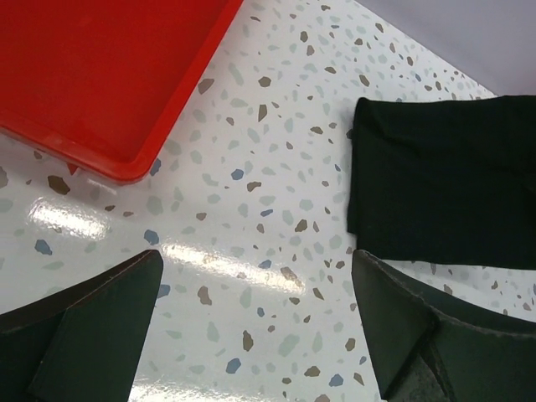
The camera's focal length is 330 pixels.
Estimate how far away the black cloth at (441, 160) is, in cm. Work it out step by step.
True size ≈ 21.9 cm
Edges: (441, 101), (441, 263)
Size in the image = 263 − 101 = 162 px
Depth = focal length × true size ÷ size in the image = 330 × 21.9 ÷ 162 = 44.6 cm
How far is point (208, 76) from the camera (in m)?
0.381
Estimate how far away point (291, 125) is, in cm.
41.4
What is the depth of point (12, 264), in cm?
25.9
